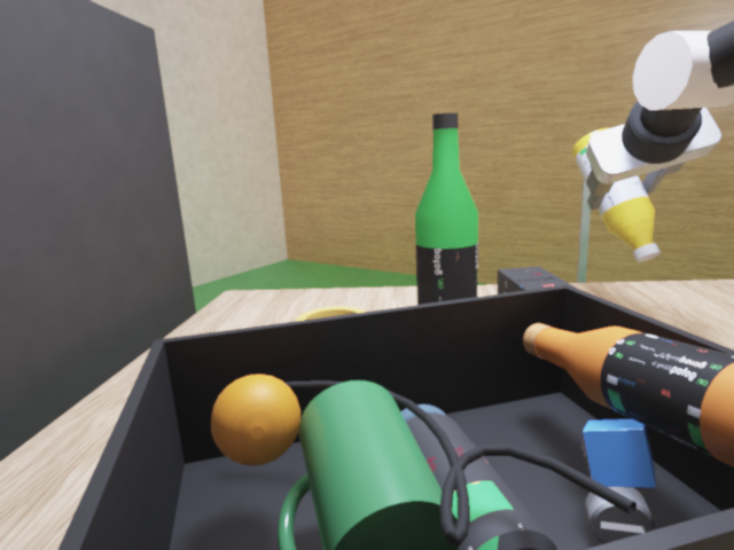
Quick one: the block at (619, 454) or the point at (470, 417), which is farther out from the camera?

The point at (470, 417).

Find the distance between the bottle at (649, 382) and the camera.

Approx. 298 mm.

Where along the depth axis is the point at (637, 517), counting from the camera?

Approx. 307 mm.

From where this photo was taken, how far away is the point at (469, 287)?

Approx. 579 mm.

